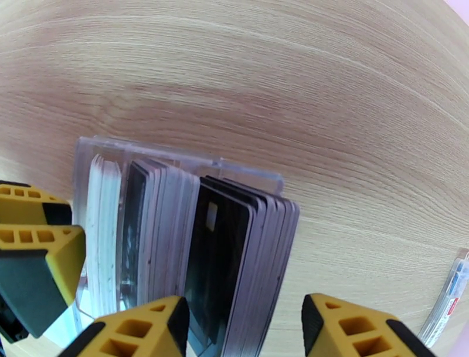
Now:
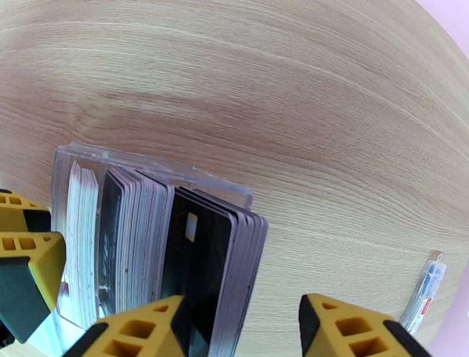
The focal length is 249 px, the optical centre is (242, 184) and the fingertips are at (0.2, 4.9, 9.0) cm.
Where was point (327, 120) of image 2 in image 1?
[359, 111]
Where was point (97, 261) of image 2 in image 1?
[119, 254]
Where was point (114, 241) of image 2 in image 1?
[137, 232]
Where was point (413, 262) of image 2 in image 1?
[442, 260]
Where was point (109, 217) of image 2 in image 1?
[134, 207]
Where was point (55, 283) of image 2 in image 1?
[74, 277]
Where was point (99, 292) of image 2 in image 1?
[121, 286]
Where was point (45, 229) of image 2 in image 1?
[65, 222]
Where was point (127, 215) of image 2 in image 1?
[151, 204]
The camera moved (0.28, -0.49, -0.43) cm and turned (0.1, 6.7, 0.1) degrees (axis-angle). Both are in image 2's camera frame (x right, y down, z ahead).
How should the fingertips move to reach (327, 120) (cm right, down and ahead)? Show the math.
In image 1: (359, 111)
Lens distortion: small
Corrected for the turn = (359, 111) rotated by (-0.1, -6.7, -0.1) degrees = (325, 115)
Shift in y = 115 - 120 = -5 px, too small to triangulate
Depth by eye ≈ 17.0 cm
Right of the camera ≈ 6.3 cm
Down from the camera ≈ -4.7 cm
Offset = (right, down, depth) - fingertips = (6.3, -4.7, 17.0) - (0.2, 4.9, 9.0) = (6.1, -9.6, 8.0) cm
Between the fingers? no
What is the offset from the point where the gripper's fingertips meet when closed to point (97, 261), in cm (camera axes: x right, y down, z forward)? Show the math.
In image 1: (119, 254)
Lens distortion: too large to triangulate
Depth by eye ≈ 9.8 cm
Right of the camera ≈ -7.0 cm
Down from the camera ≈ 3.7 cm
Offset = (right, down, depth) - fingertips = (-7.0, 3.7, 9.8) - (0.2, 4.9, 9.0) = (-7.2, -1.2, 0.8) cm
Between the fingers? no
